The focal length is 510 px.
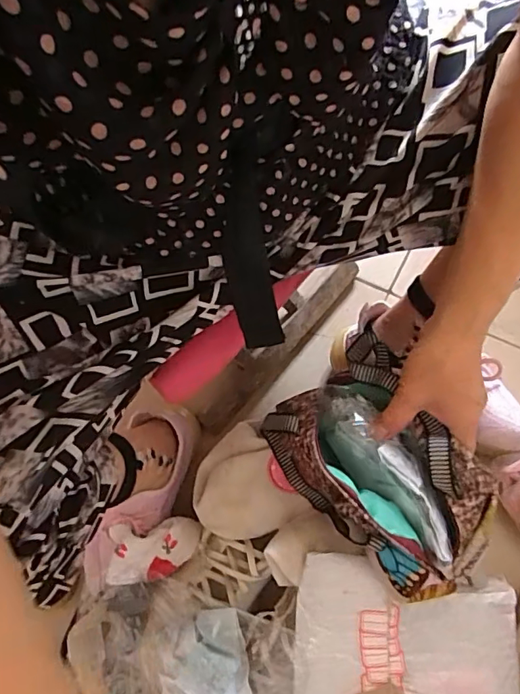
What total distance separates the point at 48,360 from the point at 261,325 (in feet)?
0.520

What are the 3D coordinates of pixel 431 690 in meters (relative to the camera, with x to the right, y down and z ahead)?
(0.139, 0.280, 0.400)

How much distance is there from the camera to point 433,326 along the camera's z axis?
36.4 cm

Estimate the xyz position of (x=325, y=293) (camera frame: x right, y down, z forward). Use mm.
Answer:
(81, -64, 630)

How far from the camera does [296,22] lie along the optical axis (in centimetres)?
20.1

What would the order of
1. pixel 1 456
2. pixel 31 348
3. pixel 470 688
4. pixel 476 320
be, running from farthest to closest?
1. pixel 470 688
2. pixel 476 320
3. pixel 31 348
4. pixel 1 456

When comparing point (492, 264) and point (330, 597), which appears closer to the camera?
point (492, 264)

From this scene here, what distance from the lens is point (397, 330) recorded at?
0.525m

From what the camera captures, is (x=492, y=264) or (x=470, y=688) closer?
(x=492, y=264)

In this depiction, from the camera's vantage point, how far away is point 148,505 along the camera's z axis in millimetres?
503

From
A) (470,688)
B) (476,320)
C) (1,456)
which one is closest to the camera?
(1,456)

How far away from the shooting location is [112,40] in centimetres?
18.0

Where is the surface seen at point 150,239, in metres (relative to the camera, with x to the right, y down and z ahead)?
(-0.068, -0.066, 0.318)

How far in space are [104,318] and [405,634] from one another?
0.345 m

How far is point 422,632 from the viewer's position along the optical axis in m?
0.406

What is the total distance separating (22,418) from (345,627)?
0.999ft

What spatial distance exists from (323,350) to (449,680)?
1.180 feet

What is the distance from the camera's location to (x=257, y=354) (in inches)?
23.55

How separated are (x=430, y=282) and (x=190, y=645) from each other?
0.397 metres

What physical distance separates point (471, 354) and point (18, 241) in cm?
31.0

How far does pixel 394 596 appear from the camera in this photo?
405 mm

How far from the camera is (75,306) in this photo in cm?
32.3

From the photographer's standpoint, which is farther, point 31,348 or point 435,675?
point 435,675
